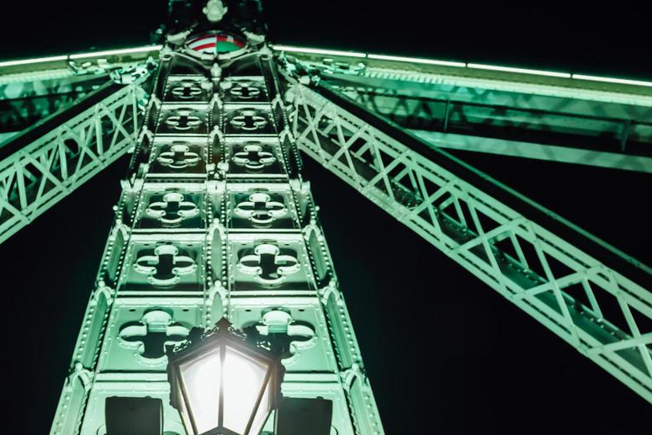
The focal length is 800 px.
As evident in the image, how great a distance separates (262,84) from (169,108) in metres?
1.80

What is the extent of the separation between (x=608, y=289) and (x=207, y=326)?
3316 millimetres

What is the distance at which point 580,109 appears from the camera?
37.5 feet

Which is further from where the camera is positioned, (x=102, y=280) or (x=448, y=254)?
(x=448, y=254)

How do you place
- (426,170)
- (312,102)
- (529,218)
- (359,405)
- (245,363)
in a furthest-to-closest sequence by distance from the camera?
(312,102) → (426,170) → (529,218) → (359,405) → (245,363)

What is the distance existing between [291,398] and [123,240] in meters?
3.56

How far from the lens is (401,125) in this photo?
44.0 feet

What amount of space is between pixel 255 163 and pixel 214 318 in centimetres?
335

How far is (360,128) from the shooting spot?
34.9 feet

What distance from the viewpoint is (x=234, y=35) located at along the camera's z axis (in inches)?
526

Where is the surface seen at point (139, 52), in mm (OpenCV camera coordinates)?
(-2959, -2611, 12615)

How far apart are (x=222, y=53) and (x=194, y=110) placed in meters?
2.25

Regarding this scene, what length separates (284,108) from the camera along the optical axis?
11552 mm

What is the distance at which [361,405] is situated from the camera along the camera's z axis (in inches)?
206

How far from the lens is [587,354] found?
22.8ft

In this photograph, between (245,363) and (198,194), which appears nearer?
(245,363)

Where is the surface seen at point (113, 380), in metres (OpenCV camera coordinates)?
(-1.45, 1.11, 5.26)

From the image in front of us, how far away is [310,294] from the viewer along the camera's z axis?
6.48 m

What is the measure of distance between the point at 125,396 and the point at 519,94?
28.1 feet

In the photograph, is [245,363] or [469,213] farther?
[469,213]

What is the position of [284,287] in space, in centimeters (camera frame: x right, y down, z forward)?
(-34, 58, 661)

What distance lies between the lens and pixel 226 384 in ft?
11.7

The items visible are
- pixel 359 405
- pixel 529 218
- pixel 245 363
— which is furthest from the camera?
pixel 529 218
